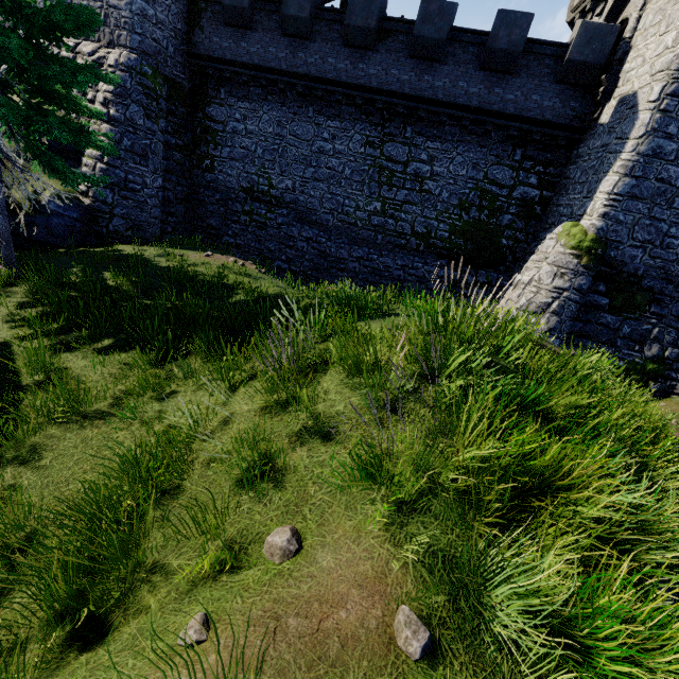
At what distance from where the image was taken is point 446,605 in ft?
8.96

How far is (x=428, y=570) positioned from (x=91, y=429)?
17.9 ft

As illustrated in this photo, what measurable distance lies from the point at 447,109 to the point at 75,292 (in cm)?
1584

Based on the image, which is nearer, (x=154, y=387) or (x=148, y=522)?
(x=148, y=522)

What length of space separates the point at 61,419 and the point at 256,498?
3.94 metres

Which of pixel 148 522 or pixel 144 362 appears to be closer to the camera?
pixel 148 522

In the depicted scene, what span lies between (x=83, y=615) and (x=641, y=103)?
17833mm

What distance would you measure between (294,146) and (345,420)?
57.2 ft

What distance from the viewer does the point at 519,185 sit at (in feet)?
50.5

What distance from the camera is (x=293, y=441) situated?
13.9ft

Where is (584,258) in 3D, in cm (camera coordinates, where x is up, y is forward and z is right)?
(290, 1214, 875)

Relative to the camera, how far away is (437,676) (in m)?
2.29

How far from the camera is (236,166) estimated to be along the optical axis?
18.7 meters

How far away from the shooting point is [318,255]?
60.1 ft

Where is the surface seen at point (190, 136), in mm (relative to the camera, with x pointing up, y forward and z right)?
(11174, 18672, -8198)

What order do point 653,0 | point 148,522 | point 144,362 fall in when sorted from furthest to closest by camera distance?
point 653,0, point 144,362, point 148,522

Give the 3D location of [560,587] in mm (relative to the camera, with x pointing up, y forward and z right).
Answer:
(-2061, 2824, 1840)

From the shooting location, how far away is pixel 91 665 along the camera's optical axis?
2.66 m

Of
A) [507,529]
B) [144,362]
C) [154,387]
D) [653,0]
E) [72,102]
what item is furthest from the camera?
[653,0]

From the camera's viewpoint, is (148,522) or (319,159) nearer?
(148,522)

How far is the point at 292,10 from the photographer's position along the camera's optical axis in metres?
14.8

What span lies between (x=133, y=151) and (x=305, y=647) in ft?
62.0

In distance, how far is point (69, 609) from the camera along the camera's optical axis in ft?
10.8
